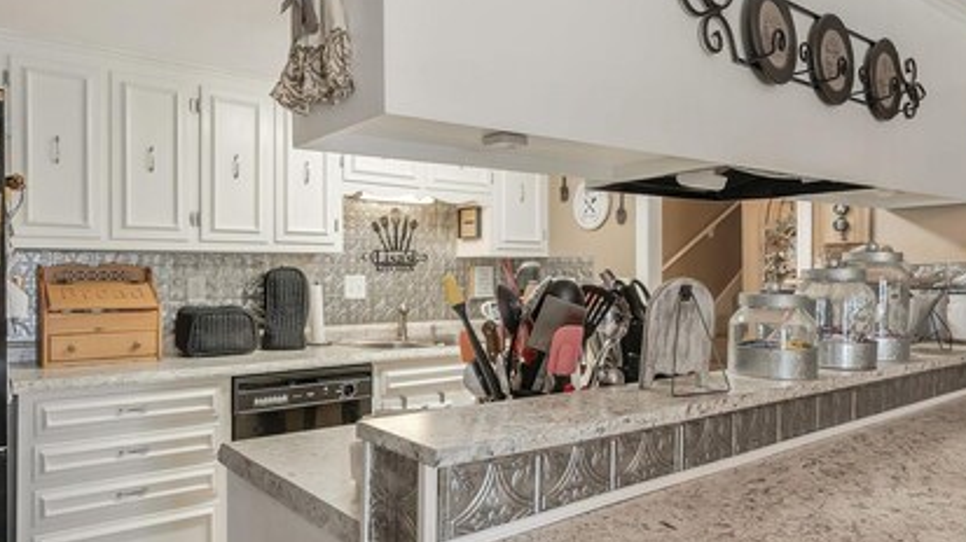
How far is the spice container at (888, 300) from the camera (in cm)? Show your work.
Edge pixels: (866, 244), (905, 361)
Actual size ≈ 34.7 cm
Size in pixels = sqrt((905 - 866)^2 + (361 - 244)^2) = 123 px
Focal length ≈ 670 px
Depth = focal length * actual size / size in pixels = 670 * 34.7 / 123 = 189.0 cm
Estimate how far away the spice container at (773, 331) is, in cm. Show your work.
Edge pixels: (727, 335), (818, 335)
Actual size ≈ 19.3 cm
Size in pixels = 818 - 727 = 91 px
Depth = focal length * actual size / size in pixels = 670 * 19.3 / 91 = 142.1 cm
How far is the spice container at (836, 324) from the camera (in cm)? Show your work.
Edge pixels: (831, 266), (857, 372)
Actual size ≈ 27.8 cm
Size in pixels = sqrt((857 - 831)^2 + (372 - 266)^2) = 109 px
Depth = focal length * actual size / size in pixels = 670 * 27.8 / 109 = 170.9 cm
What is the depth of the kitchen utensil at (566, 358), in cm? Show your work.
Edge pixels: (569, 324), (560, 392)
Actual size ≈ 13.0 cm
Size in pixels = sqrt((569 - 560)^2 + (392 - 324)^2) = 69 px
Depth = focal length * actual size / size in pixels = 670 * 13.0 / 69 = 126.2 cm
